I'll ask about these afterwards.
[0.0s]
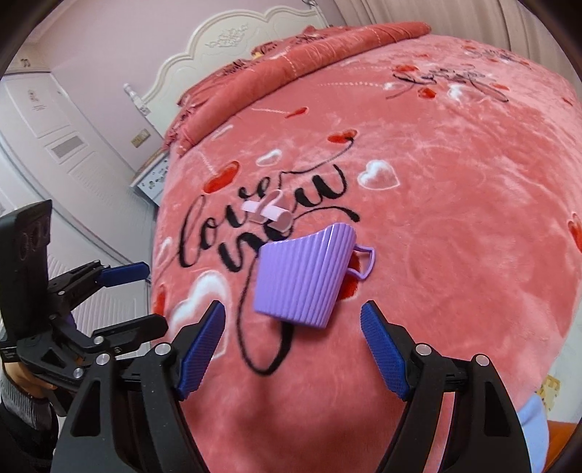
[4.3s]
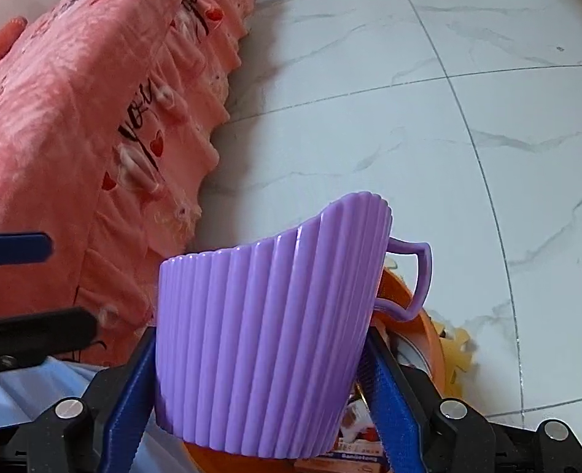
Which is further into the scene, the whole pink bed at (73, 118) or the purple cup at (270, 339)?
The whole pink bed is farther.
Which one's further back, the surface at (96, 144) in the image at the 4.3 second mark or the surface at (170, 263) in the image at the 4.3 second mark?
I think the surface at (96, 144) in the image at the 4.3 second mark.
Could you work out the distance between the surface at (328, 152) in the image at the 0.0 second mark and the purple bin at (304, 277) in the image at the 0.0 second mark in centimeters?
About 22.0 centimeters apart.
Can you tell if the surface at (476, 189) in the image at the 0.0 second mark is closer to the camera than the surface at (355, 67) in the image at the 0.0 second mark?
yes
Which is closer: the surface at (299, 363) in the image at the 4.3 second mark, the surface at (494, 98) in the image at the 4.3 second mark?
The surface at (299, 363) in the image at the 4.3 second mark, by the look of it.
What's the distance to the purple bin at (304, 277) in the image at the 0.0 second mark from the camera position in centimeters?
Approximately 14.0 centimeters.
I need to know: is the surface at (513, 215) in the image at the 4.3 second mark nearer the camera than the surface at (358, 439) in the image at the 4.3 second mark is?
no
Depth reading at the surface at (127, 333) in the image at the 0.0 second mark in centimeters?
The camera is 10.4 centimeters from the surface at (127, 333) in the image at the 0.0 second mark.
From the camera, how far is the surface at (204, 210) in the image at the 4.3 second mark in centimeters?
I'd estimate 90.7 centimeters.
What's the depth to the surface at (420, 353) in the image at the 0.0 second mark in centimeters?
Around 6.8 centimeters.
